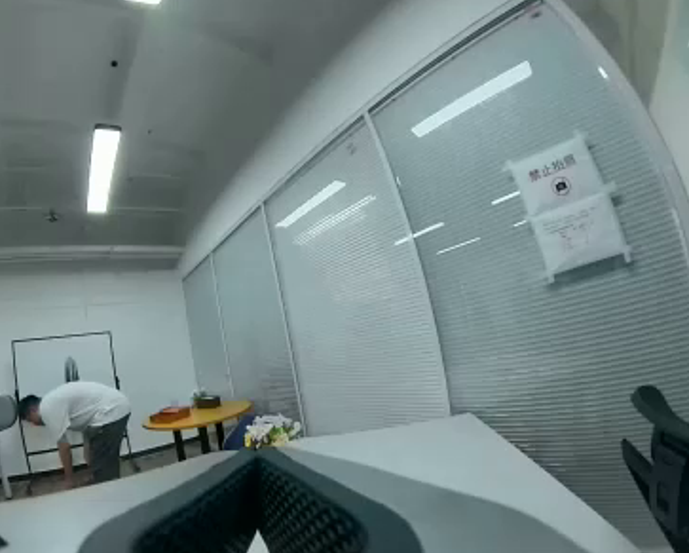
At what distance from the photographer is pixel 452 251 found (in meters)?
1.32

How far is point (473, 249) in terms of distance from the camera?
125.8 cm

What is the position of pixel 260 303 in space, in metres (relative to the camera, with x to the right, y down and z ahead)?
(-0.694, 0.218, 2.345)

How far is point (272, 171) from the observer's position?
2.17 m

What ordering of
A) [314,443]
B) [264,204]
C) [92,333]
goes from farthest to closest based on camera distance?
1. [92,333]
2. [264,204]
3. [314,443]

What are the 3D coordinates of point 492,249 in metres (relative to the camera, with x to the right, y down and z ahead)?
(0.613, -0.116, 1.207)

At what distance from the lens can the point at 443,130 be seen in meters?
1.32

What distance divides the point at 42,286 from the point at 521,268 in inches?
186.50

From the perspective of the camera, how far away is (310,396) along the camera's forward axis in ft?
6.37

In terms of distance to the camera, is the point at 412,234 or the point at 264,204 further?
the point at 264,204

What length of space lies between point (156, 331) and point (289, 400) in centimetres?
252.4

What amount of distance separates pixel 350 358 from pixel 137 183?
3513 millimetres

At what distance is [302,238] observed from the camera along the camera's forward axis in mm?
1973

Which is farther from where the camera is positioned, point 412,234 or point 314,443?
point 412,234

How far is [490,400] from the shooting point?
3.873 feet

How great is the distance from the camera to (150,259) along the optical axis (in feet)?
11.97

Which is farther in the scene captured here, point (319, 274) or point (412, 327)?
point (319, 274)

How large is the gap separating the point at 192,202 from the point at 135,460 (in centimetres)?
355.2

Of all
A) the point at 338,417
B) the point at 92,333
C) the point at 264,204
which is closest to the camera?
the point at 338,417

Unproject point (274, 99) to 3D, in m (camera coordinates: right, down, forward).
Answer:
(-0.486, -1.429, 2.121)

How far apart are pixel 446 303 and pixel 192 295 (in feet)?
10.70

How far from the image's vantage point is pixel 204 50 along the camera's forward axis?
193.0cm

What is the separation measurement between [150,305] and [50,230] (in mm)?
1813
